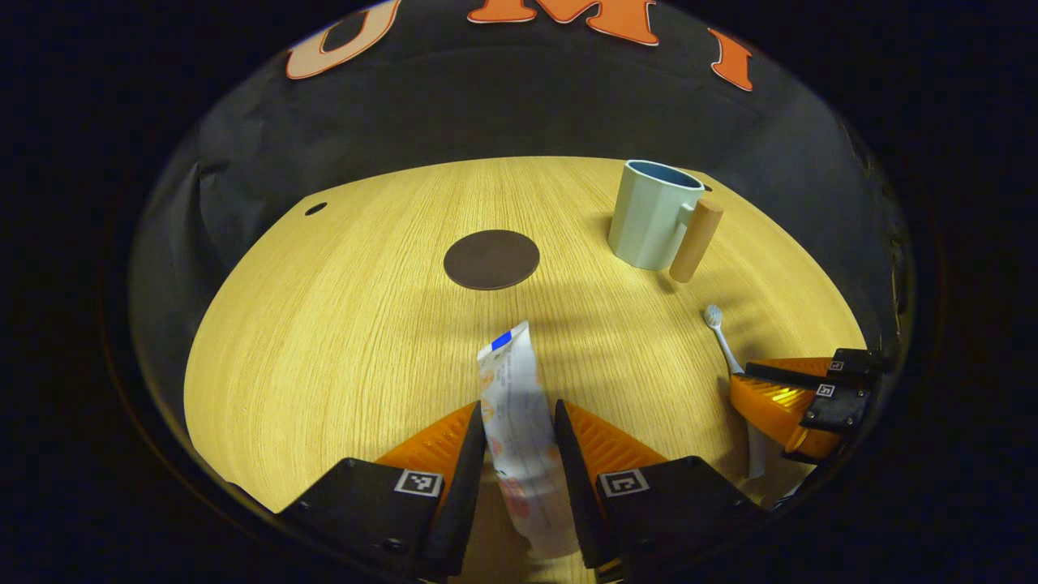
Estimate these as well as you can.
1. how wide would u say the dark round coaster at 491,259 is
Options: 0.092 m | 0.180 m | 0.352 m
0.092 m
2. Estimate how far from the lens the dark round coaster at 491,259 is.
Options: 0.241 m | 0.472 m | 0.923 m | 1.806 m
0.241 m
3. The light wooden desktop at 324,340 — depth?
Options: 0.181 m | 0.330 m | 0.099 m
0.181 m
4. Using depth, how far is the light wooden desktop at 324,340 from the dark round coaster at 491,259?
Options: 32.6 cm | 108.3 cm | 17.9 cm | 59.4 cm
17.9 cm
